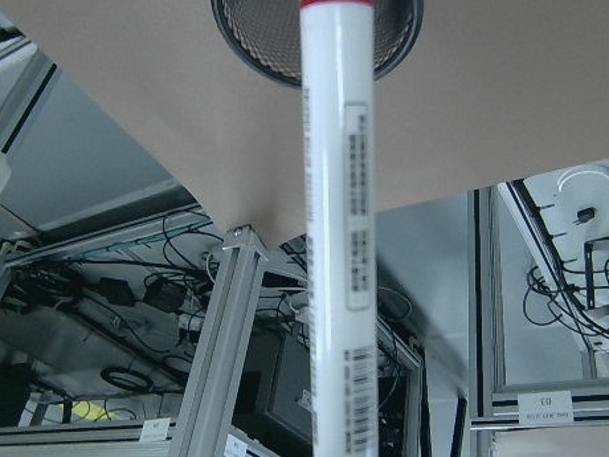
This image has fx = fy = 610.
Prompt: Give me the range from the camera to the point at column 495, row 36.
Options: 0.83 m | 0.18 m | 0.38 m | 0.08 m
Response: 0.38 m

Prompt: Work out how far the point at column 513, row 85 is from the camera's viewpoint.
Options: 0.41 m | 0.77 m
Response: 0.41 m

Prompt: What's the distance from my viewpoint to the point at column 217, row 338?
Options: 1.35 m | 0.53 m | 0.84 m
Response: 0.53 m

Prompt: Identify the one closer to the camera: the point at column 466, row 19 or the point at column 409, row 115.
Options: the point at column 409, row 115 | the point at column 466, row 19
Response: the point at column 466, row 19

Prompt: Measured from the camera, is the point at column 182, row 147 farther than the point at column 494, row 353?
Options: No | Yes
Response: No

